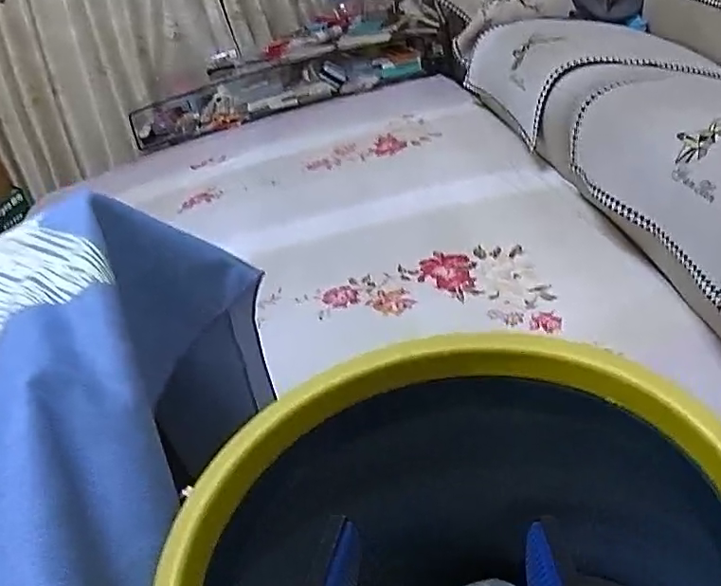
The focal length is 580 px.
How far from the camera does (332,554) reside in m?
0.098

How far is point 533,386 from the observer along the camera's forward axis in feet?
0.803

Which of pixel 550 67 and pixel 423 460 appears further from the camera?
pixel 550 67

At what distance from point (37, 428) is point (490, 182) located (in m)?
1.311

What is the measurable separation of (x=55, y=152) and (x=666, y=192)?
2.571 metres

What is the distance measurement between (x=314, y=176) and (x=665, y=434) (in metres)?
1.502

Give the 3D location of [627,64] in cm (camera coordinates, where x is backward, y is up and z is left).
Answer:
(-120.5, 56.8, -60.2)

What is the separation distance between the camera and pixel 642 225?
93.3cm

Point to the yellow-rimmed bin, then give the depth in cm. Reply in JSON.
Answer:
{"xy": [475, 359], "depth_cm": 24.9}

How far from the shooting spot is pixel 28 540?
0.160m

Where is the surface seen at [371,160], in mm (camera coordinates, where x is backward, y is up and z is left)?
(-1633, 377, -26)

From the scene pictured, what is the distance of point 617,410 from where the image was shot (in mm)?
224

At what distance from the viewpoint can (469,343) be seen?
25.1cm

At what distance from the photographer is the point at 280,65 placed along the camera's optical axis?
7.435ft

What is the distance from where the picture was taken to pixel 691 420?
0.194 m

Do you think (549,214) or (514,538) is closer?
(514,538)

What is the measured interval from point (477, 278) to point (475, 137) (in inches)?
27.48

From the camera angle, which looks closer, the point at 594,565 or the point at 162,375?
the point at 594,565
